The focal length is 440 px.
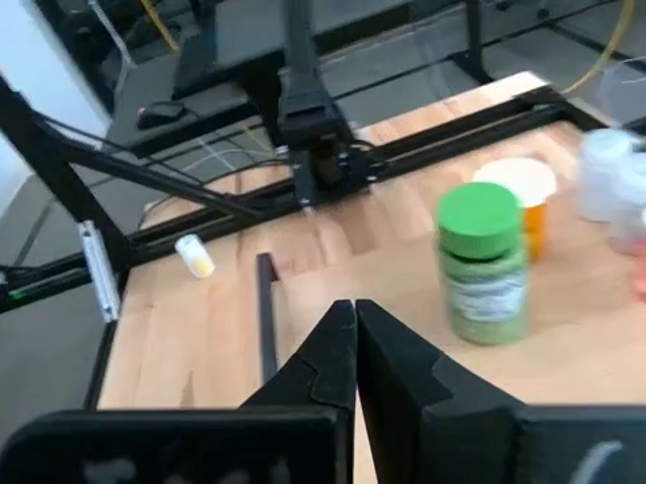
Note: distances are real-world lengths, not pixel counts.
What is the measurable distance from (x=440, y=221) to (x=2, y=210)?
3587mm

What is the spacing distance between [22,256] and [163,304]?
2469 mm

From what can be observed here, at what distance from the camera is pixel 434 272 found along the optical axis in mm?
331

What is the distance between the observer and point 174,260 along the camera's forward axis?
2.239ft

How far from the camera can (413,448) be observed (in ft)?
0.20

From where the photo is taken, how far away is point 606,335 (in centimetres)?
25.9

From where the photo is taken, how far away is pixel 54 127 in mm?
580

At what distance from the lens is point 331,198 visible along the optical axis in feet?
2.21

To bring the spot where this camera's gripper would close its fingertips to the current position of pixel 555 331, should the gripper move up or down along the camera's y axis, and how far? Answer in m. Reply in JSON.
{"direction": "down", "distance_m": 0.037}

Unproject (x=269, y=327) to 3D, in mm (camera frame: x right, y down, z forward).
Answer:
(-36, 58, 295)

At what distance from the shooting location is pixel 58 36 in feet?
9.37

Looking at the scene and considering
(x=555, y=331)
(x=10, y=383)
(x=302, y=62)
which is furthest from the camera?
(x=10, y=383)

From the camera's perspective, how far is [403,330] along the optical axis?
0.281ft

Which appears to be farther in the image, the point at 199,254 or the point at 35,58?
the point at 35,58

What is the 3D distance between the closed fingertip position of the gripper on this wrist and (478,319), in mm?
174

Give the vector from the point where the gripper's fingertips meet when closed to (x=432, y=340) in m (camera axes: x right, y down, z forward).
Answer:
(0.063, 0.047, 0.181)

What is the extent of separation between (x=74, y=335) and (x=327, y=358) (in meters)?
2.15

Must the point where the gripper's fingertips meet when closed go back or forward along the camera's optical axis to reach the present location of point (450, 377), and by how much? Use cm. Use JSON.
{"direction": "back", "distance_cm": 4.3}

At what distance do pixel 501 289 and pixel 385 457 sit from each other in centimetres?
18.7

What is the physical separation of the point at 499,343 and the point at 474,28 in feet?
8.58

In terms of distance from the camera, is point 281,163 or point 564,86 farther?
point 564,86

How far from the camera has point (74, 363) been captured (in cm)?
175.9

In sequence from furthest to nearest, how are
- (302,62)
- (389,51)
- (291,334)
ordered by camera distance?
(389,51) > (302,62) > (291,334)

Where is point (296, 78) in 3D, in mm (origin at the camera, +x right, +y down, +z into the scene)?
(-36, -223, 594)

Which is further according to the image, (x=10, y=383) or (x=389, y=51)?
(x=389, y=51)

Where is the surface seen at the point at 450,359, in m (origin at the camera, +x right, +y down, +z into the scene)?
(0.021, 0.020, 0.073)

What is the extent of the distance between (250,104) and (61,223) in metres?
2.31
